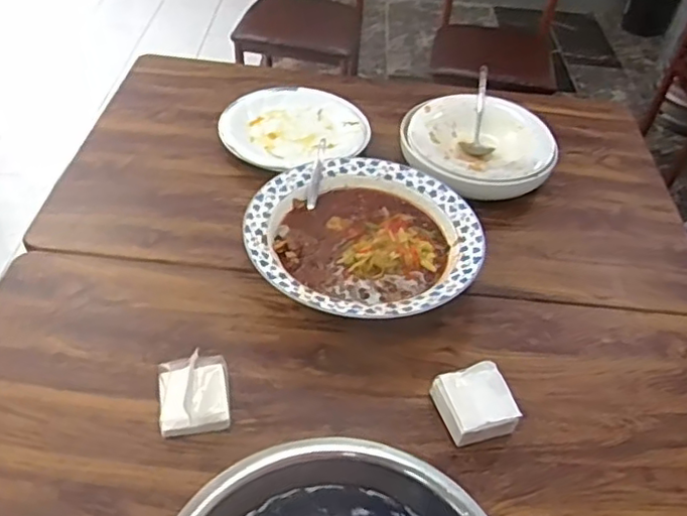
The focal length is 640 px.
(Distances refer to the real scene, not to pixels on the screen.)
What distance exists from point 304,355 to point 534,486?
0.359 metres

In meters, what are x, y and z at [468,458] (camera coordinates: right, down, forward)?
(0.167, 0.266, 0.847)

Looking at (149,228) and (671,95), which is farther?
(671,95)

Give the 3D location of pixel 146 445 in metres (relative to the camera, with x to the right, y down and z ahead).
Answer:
(-0.253, 0.242, 0.821)

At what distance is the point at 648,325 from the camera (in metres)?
1.020

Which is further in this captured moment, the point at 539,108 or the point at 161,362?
the point at 539,108

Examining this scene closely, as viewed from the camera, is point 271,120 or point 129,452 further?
point 271,120

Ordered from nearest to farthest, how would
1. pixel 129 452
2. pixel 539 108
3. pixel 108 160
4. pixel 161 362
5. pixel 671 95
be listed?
1. pixel 129 452
2. pixel 161 362
3. pixel 108 160
4. pixel 539 108
5. pixel 671 95

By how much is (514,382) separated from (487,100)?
0.678 meters

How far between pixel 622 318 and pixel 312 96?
763mm

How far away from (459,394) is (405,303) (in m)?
0.150

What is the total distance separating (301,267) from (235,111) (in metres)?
0.484

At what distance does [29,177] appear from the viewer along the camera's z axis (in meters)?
2.376

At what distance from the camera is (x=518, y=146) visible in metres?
1.245

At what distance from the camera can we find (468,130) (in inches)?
51.73

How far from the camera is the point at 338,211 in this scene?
110.9cm

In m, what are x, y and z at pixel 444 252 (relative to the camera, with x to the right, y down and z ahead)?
(0.165, -0.009, 1.039)

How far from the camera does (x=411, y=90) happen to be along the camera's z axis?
1.540 m

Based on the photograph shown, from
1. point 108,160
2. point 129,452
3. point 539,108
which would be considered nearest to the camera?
point 129,452

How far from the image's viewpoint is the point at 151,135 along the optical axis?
4.212 ft

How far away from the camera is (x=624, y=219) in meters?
1.213

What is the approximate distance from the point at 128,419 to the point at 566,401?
1.992 ft

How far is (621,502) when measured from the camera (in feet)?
2.670
